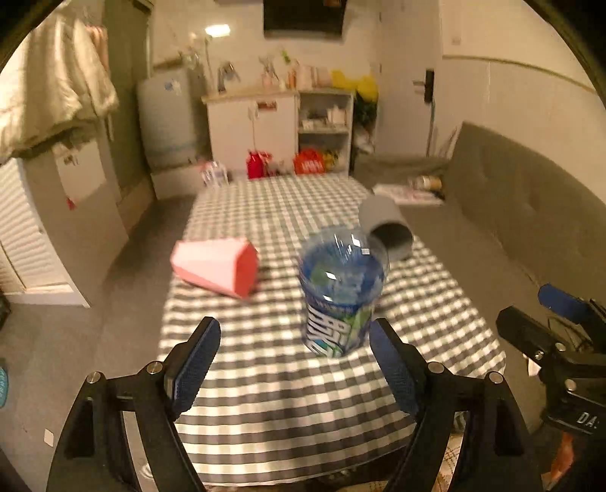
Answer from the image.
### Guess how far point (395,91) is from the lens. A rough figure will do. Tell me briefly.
From where the picture was taken, point (395,91) is about 145 centimeters away.

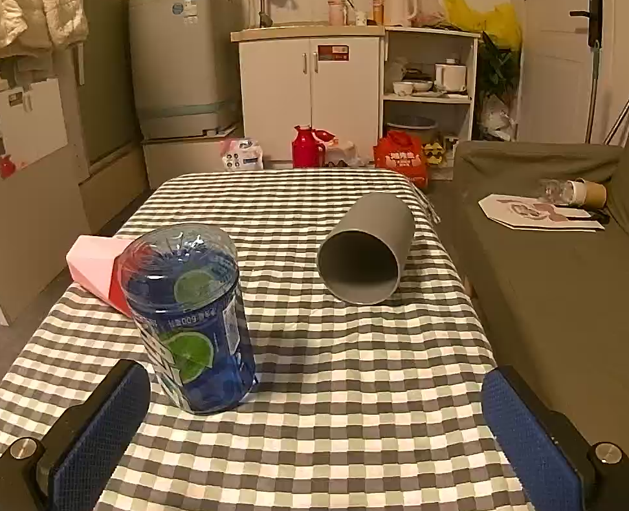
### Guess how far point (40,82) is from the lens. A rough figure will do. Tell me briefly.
From where the picture was taken, point (40,82) is about 115 centimeters away.

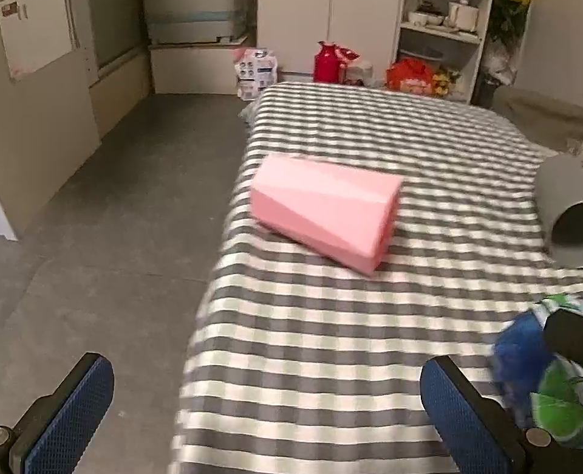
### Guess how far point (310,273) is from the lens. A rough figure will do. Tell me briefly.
From where the picture was taken, point (310,273) is about 26 centimeters away.

